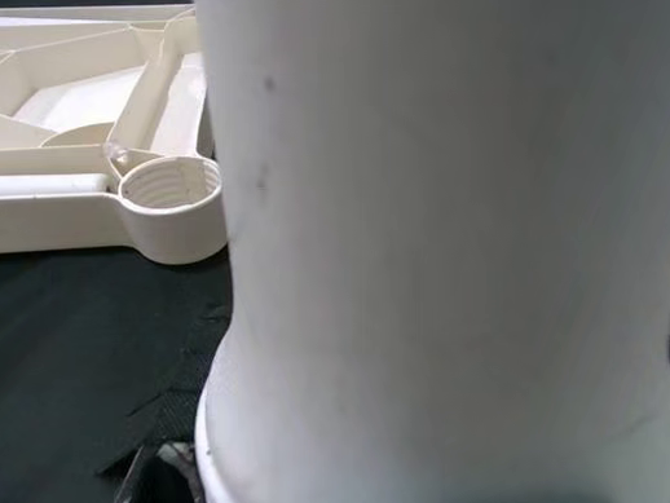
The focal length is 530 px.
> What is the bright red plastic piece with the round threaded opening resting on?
That plastic piece is cream-coloured, not red, and it appears to rest on a dark surface.
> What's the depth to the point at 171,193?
Approximately 0.297 m
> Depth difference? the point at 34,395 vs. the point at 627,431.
Approximately 0.156 m
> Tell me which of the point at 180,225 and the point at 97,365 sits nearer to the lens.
The point at 97,365
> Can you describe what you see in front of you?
A large, smooth, whitish object with a few dark smudges fills most of the view. Behind it on the left is a cream plastic part with divided compartments and a round opening with ridges inside. Below that is a dark surface with a frayed-looking edge.
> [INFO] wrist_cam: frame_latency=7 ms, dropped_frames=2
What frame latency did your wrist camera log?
The logged frame latency was 7 ms.
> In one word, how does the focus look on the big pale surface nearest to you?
Blurry
